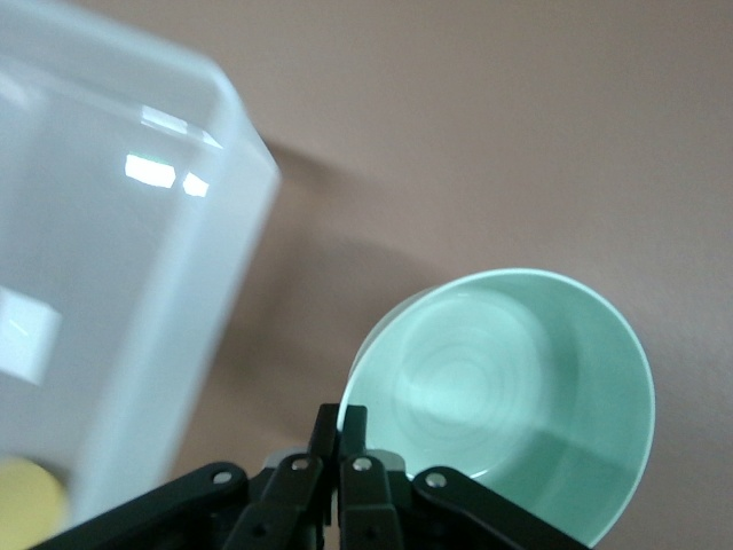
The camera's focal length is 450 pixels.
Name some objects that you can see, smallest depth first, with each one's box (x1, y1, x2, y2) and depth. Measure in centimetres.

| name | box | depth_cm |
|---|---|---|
| yellow round object | [0, 458, 66, 550] | 23.3 |
| clear plastic container | [0, 0, 278, 524] | 25.4 |

